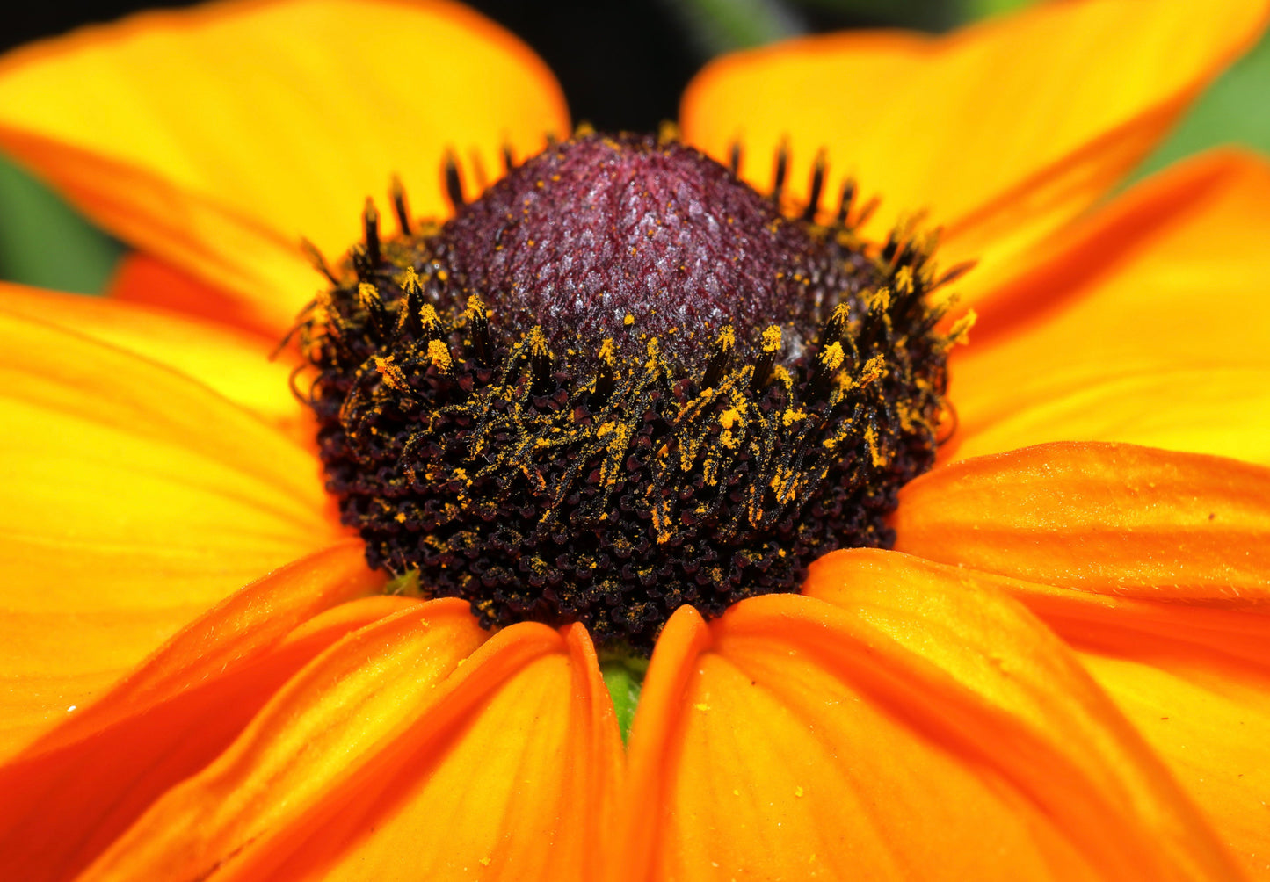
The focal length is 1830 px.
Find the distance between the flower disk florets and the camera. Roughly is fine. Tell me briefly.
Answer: Maybe 54 millimeters.
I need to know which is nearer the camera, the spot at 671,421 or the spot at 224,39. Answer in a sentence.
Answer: It looks like the spot at 671,421 is nearer.
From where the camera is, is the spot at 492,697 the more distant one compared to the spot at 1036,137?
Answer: no
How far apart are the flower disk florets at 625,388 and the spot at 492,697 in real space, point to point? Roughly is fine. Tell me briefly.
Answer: Estimated: 10 millimeters.
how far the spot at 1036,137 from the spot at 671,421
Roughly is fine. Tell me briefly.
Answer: About 27 millimeters.
